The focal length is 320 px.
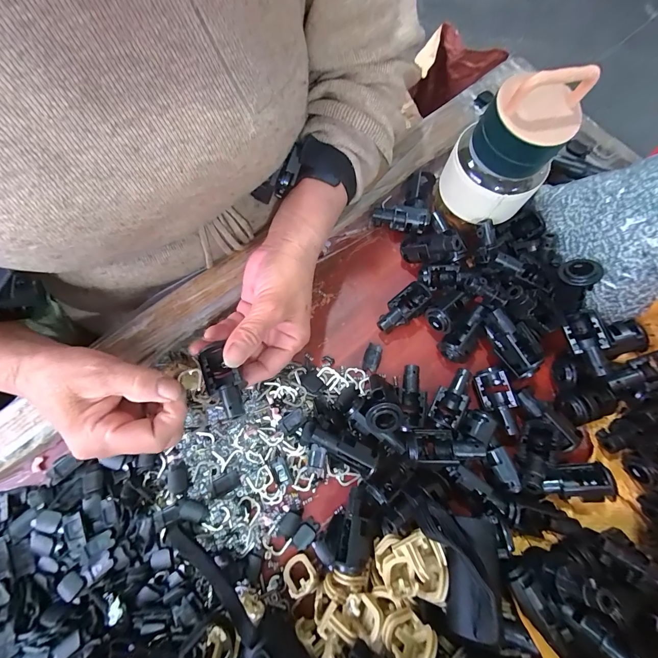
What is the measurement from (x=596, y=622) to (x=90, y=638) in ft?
1.089

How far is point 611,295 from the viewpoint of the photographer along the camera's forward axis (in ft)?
0.823

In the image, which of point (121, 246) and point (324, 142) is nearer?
point (121, 246)

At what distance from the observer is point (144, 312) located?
285mm

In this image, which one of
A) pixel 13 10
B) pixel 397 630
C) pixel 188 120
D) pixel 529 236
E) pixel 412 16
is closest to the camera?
pixel 13 10

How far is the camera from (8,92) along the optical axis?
0.440 ft

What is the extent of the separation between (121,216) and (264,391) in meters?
0.161

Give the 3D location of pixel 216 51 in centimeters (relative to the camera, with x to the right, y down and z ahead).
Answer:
(-5.6, -13.7, 15.7)

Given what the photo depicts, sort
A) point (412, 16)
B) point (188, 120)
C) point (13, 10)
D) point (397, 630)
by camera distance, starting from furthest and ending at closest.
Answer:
1. point (412, 16)
2. point (397, 630)
3. point (188, 120)
4. point (13, 10)

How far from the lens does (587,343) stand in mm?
258

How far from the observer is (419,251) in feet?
0.933

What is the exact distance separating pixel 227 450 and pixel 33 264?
179 mm

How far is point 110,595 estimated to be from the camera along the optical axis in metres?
0.221

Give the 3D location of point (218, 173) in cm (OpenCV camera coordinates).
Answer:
(-6.7, -9.3, 19.2)

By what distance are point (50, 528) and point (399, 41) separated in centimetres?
43.5

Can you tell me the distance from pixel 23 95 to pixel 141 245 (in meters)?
0.089

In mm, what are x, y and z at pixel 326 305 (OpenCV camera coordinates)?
(-2, -23, 303)

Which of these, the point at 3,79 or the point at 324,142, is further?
the point at 324,142

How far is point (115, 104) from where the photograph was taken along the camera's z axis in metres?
0.151

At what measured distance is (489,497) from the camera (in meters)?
0.234

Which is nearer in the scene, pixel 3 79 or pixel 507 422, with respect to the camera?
pixel 3 79

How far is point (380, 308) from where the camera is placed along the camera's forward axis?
29.9 centimetres

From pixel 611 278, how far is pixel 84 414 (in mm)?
376
